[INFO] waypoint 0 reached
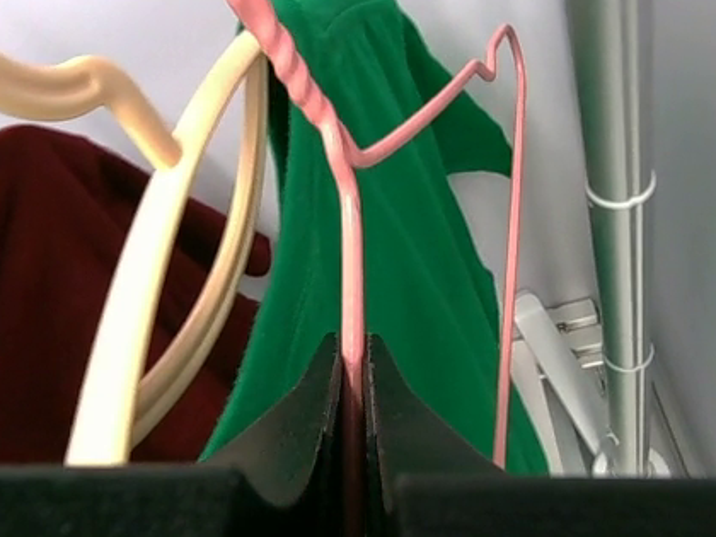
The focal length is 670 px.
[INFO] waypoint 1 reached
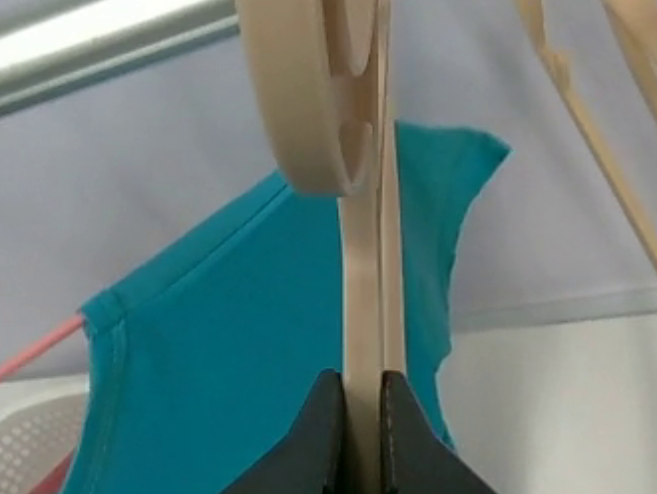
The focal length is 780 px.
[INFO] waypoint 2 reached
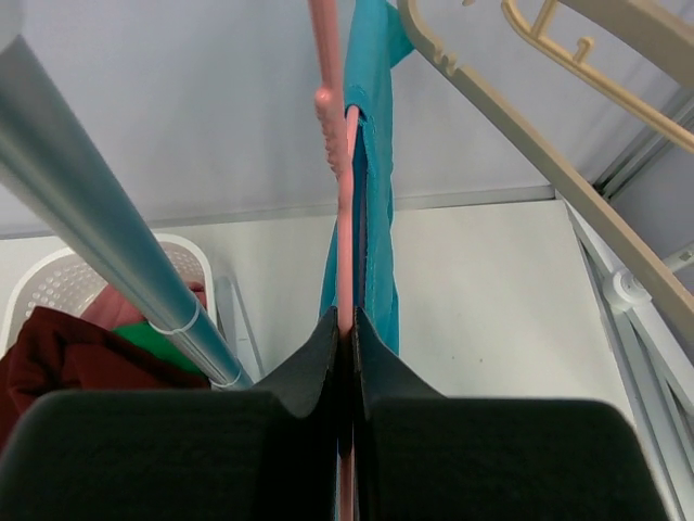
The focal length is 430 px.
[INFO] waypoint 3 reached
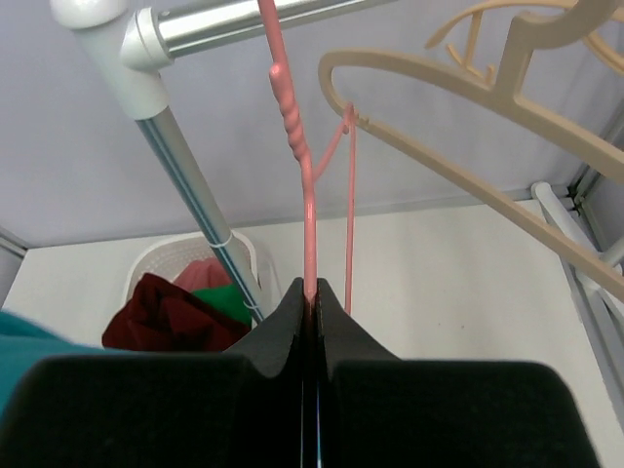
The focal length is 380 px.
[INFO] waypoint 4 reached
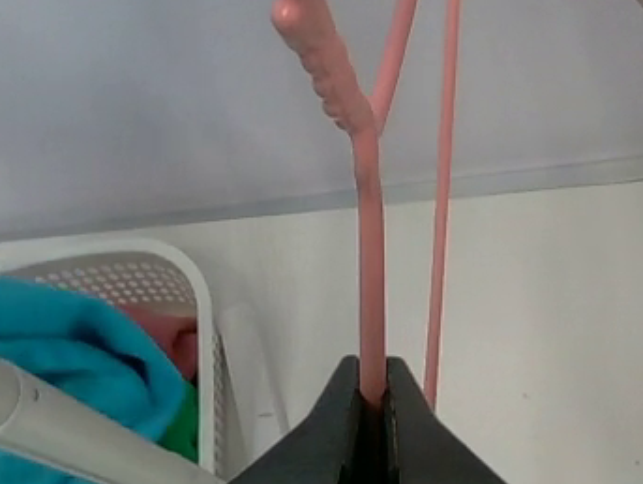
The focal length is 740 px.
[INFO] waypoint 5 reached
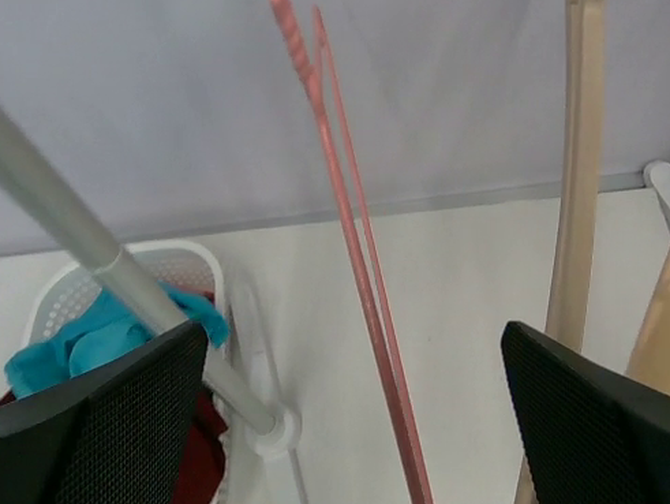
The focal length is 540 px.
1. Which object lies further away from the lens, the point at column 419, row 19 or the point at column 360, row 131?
point at column 360, row 131
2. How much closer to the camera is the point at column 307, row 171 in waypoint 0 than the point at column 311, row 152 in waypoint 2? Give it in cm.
34
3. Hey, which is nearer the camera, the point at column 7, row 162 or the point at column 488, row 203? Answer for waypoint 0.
point at column 7, row 162
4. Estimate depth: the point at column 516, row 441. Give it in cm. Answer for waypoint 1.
63
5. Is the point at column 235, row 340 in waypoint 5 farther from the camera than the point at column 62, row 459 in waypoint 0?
yep
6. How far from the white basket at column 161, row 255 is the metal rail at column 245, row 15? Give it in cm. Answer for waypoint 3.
62
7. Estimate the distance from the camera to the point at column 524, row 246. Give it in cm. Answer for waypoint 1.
63
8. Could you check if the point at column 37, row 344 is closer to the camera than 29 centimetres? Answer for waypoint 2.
nope
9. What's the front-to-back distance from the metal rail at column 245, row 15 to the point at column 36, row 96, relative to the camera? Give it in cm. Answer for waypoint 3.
37
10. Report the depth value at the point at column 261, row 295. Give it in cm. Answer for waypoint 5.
67
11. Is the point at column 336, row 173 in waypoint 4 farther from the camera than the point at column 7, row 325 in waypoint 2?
yep
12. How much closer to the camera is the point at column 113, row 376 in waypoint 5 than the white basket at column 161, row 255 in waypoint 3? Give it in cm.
60
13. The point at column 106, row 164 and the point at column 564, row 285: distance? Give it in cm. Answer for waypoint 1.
39
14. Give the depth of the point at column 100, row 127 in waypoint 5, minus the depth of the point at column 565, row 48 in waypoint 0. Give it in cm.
16
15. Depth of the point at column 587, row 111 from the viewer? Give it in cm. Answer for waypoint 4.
54
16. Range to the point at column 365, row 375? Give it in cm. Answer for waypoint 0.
12
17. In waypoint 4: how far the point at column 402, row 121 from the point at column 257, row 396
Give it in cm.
24
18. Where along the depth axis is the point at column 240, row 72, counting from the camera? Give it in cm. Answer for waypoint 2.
41
